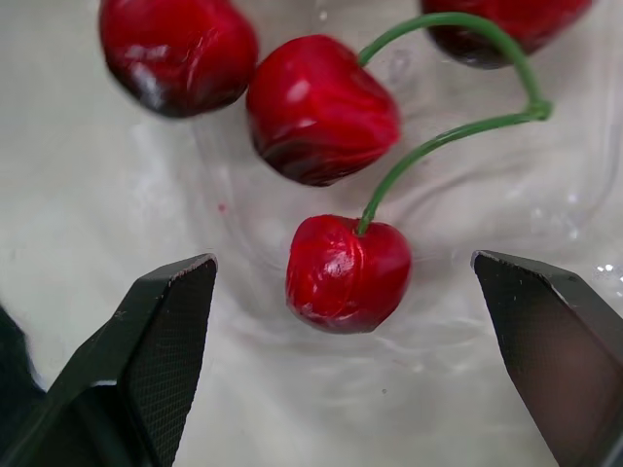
Out of point x=405, y=97 and point x=103, y=188, which is closer in?
=> point x=405, y=97
How far off is point x=510, y=56 from whoever took this picture in centimetres?
=> about 7.5cm
Depth reading at point x=345, y=429 in centimetres?
=> about 13.1cm
How much further away from here is point x=154, y=161 than point x=537, y=419 in centimetres?
=> about 3.6cm
Compute the depth of point x=70, y=195 in camera coordinates. Report lengths in centimetres.
=> about 11.8cm
If I drew a straight line from point x=345, y=429 to point x=70, y=195, how long would it be in centimetres?
=> about 11.7cm
Point x=405, y=97 to point x=103, y=188, how far in centimetres?
=> about 9.1cm
